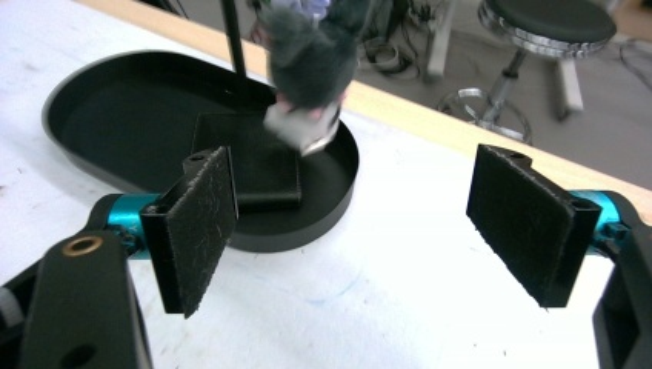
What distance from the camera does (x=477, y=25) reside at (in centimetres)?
179.8

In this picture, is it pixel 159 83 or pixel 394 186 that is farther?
pixel 159 83

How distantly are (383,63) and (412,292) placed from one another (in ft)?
4.954

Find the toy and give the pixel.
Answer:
[308,46]

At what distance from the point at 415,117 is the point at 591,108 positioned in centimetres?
157.4

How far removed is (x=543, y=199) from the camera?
8.0 cm

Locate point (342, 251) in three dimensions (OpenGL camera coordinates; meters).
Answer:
(0.013, -0.053, -0.263)

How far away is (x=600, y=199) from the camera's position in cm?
8.4

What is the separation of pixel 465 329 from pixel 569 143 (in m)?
1.447

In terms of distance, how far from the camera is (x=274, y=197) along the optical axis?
0.889 ft

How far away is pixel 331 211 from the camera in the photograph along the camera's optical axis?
0.250 m

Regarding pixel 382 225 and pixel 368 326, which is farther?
pixel 382 225

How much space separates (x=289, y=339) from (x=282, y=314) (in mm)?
17

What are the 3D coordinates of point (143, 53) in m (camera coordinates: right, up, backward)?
(-0.193, 0.140, -0.353)

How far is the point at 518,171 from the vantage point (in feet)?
0.290

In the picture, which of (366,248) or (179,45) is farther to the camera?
(179,45)

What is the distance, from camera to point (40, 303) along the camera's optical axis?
5.2 centimetres

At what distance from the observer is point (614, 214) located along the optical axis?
0.263 ft
